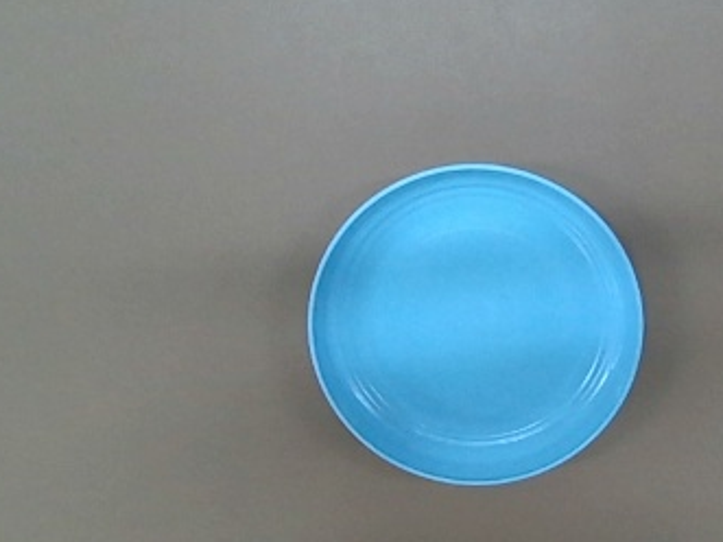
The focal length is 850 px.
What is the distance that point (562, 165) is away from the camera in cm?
48.9

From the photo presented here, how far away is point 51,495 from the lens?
0.583 metres

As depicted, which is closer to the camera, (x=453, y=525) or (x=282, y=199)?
(x=282, y=199)

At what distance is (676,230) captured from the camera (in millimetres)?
488

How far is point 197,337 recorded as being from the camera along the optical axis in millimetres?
545

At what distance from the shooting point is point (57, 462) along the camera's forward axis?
57.7 cm

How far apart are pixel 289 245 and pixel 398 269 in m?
0.068

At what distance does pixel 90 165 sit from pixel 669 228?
34.8 cm

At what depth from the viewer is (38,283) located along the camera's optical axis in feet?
1.806

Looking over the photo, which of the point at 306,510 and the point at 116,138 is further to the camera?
the point at 306,510

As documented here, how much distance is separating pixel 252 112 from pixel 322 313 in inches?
4.91

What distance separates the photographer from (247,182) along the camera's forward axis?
518mm

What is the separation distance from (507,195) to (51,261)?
283 millimetres

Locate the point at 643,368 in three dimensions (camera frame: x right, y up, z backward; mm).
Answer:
(175, -60, -509)

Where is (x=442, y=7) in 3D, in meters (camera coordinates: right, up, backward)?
(0.046, 0.149, -0.479)

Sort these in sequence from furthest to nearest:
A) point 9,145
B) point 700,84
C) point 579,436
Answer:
point 9,145 > point 579,436 > point 700,84

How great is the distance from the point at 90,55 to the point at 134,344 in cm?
17.6

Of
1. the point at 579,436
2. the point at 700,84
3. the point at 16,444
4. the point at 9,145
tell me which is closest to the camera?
the point at 700,84

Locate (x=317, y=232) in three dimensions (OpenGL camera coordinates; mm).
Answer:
(-25, 23, -519)

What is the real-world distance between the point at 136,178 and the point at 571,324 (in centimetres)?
27.6

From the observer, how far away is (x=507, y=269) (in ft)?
1.651

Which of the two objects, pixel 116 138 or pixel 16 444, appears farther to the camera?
pixel 16 444

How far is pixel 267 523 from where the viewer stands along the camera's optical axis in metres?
0.567
